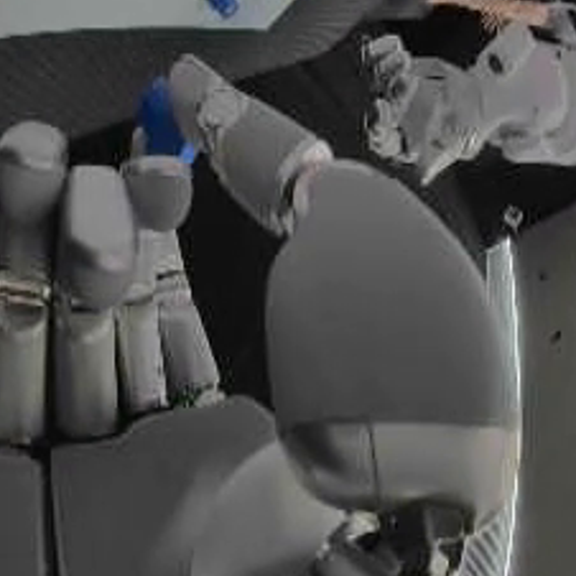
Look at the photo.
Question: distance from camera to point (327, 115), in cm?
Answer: Looks like 142.4 centimetres.

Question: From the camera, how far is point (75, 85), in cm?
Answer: Approximately 19.8 centimetres.

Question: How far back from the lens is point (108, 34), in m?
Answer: It's roughly 0.177 metres from the lens.

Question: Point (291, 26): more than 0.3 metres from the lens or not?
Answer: Yes.

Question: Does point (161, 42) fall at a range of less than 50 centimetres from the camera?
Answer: Yes.

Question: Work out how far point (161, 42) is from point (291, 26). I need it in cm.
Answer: About 26.0 centimetres apart.

